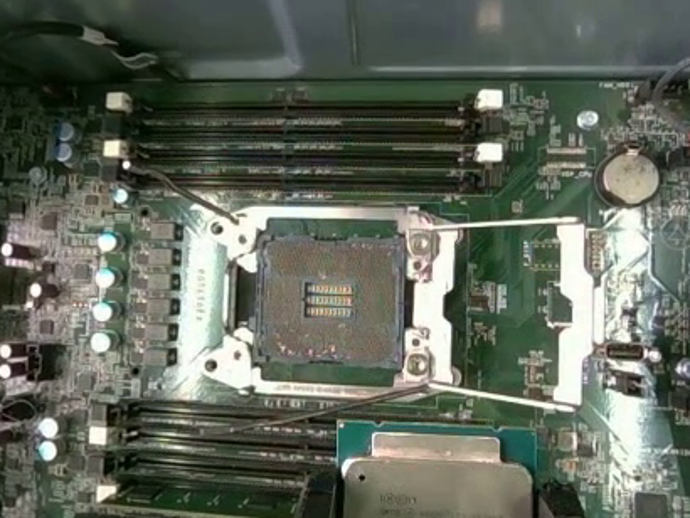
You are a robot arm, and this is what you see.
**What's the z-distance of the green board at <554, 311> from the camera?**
25.0cm

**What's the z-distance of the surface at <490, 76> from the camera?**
25.4cm

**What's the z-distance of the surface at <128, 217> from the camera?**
26.1cm

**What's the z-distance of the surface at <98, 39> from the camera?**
22.7cm

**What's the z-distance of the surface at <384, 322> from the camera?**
25.1cm

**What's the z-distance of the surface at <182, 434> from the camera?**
25.5cm

